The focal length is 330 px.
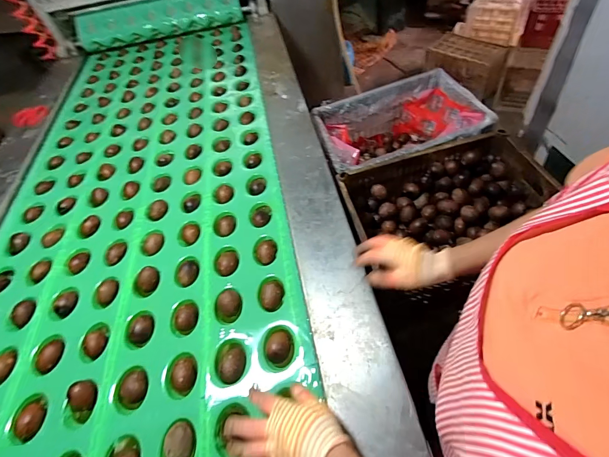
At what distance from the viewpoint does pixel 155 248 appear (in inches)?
29.37

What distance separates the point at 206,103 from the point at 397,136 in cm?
63.0

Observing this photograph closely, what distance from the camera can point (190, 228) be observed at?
75.5 centimetres

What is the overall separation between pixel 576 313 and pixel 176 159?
923 millimetres

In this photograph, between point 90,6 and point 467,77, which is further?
point 467,77

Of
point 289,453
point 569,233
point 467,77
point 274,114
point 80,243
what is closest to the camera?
point 569,233

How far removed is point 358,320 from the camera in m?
0.545

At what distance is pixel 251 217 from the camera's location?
0.749 metres

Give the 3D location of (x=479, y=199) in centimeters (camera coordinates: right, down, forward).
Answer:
(42.4, -7.1, 77.9)

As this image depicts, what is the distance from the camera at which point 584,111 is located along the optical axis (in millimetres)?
1133

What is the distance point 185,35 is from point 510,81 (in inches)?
80.62

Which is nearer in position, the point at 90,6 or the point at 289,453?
the point at 289,453

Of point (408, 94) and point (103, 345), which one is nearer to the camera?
point (103, 345)

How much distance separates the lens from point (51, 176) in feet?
3.126

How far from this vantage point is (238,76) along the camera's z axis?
115.7 centimetres

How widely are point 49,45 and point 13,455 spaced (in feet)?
4.933

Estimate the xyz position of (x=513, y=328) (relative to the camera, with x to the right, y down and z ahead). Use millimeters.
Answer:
(163, 77, 253)

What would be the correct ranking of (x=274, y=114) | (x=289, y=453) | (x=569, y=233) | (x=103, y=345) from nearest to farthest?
(x=569, y=233)
(x=289, y=453)
(x=103, y=345)
(x=274, y=114)

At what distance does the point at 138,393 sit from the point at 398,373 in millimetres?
408

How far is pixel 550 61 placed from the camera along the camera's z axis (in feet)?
4.249

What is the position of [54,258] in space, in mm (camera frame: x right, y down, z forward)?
(-539, 62, 775)

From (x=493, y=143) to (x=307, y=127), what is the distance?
0.465m

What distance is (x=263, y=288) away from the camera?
63.9cm
